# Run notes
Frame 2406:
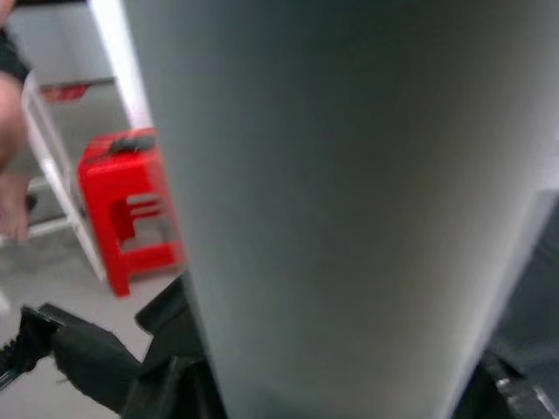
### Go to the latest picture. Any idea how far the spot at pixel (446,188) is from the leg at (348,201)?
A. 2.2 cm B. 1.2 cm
B

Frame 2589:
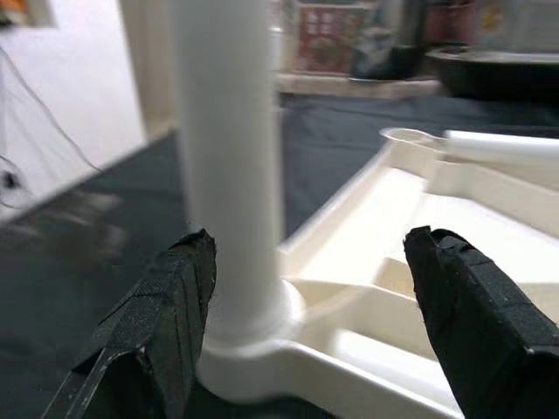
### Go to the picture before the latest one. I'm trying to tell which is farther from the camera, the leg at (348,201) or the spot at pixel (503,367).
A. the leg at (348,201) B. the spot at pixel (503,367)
B

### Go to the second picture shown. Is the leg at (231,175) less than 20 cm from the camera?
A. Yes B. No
A

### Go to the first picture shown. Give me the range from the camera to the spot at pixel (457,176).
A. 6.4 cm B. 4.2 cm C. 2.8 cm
B

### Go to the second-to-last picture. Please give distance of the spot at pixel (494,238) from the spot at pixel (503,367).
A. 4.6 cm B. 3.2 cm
B

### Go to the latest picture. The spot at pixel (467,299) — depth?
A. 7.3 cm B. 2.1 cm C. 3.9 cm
A

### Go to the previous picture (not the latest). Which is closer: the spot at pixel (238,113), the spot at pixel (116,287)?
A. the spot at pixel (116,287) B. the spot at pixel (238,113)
B

